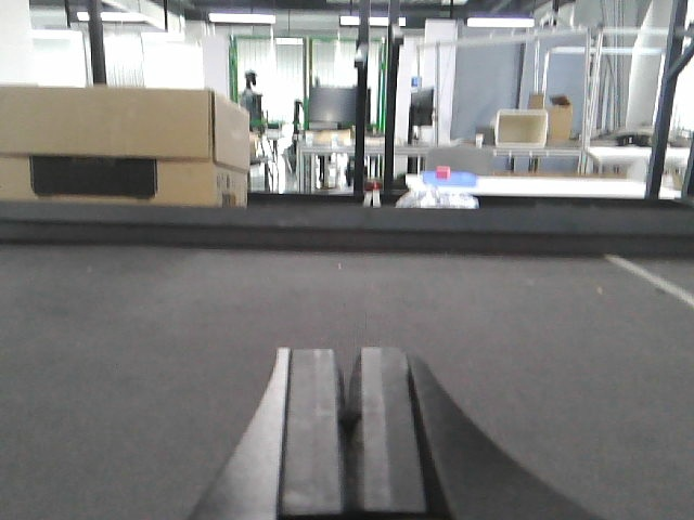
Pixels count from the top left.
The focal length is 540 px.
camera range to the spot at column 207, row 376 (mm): 510
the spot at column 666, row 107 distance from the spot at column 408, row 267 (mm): 1460
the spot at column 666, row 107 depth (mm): 1829
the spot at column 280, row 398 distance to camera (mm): 96
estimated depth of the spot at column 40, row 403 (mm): 461
